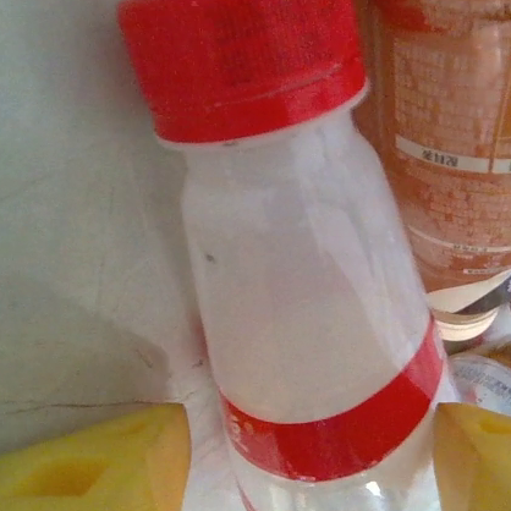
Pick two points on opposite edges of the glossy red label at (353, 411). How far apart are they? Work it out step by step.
True size ≈ 3.9 cm
Endpoints: (241, 453), (439, 380)
Apparent size = √((439 − 241)² + (453 − 380)²) = 211 px
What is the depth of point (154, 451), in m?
0.073
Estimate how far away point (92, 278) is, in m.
0.076
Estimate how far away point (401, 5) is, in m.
0.076
